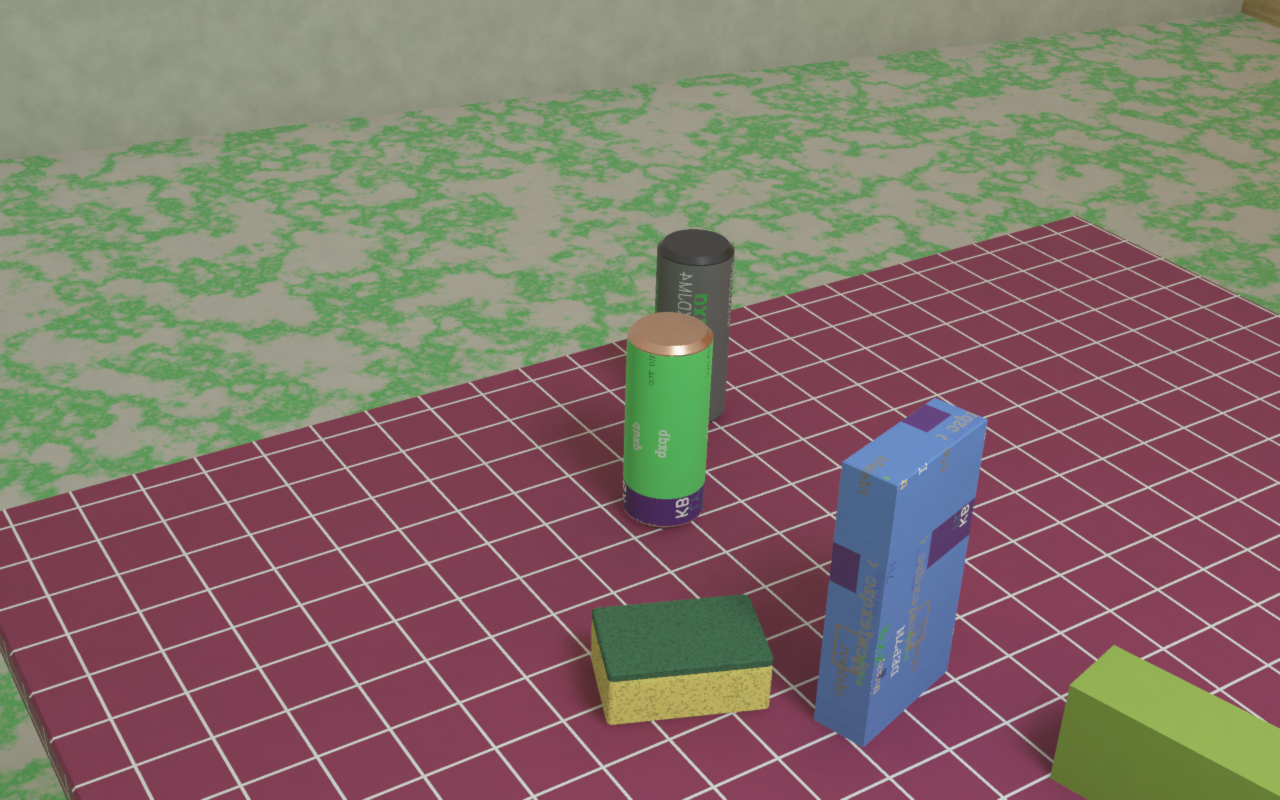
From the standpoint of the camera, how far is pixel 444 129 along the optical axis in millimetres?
3370

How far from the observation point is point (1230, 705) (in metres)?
0.805

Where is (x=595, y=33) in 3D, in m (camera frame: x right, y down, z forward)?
(-0.098, -0.811, 3.545)

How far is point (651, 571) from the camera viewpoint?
3.261ft

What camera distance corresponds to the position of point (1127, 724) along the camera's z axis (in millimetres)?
798

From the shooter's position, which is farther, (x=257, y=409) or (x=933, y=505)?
(x=257, y=409)

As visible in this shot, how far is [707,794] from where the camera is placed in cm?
82.9

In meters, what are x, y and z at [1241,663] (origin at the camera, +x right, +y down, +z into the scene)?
(0.350, 0.153, 0.933)

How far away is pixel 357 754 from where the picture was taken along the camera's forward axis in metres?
0.847

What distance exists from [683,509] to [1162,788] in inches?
13.69

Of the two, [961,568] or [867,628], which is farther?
[961,568]

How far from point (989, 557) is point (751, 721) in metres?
0.226

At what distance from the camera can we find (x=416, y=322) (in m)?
2.620

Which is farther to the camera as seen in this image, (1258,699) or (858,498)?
(1258,699)

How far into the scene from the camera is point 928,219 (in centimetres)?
303.9

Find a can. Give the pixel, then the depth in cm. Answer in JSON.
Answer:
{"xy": [666, 419], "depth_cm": 98.7}

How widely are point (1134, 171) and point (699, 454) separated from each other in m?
2.516

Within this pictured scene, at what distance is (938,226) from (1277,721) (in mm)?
2190
